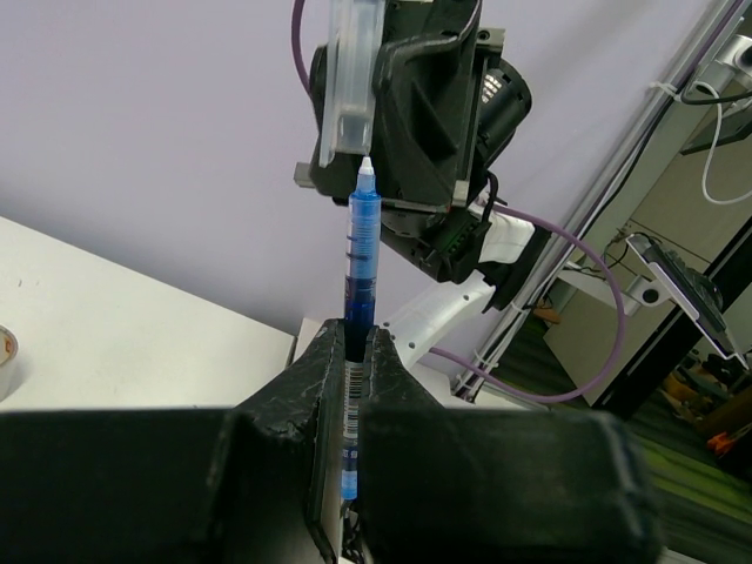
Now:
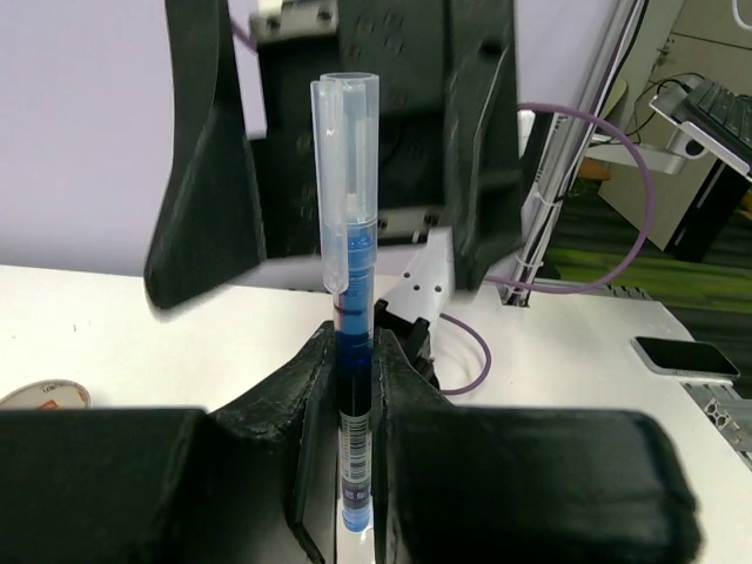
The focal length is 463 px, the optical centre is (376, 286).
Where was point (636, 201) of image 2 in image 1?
[575, 354]
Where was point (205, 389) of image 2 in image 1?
[140, 382]
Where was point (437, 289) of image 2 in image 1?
[411, 345]
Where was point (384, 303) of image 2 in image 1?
hidden
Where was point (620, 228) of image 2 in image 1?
[557, 375]
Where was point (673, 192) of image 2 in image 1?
[609, 354]
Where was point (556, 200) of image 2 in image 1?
[524, 307]
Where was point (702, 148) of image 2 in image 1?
[657, 297]
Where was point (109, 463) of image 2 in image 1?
on the gripper
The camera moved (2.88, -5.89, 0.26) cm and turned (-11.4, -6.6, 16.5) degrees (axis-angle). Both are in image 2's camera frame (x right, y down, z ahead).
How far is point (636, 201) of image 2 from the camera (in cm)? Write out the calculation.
Same point in image 1: (575, 354)
Lens distortion: small
Without the rotation = (575, 354) rotated by (11.4, 6.6, -16.5) degrees = (640, 193)
Shift in y = 193 − 201 = -8 px, too small to triangulate
Depth by eye ≈ 337.6 cm
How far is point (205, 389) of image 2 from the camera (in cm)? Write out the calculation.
Same point in image 1: (140, 382)
Lens distortion: small
Without the rotation = (140, 382) rotated by (11.4, 6.6, -16.5) degrees = (230, 338)
Shift in y = 338 − 389 = -51 px
Pixels from centre = 338 − 286 = 52 px
Depth = (focal length × move down − pixels from centre × move ahead) ÷ shift = (463 × (-5.89) − 52 × 0.26) ÷ (-51) = (-2727.07 − 13.52) ÷ (-51) = -2740.59 ÷ (-51) = 53.7 cm
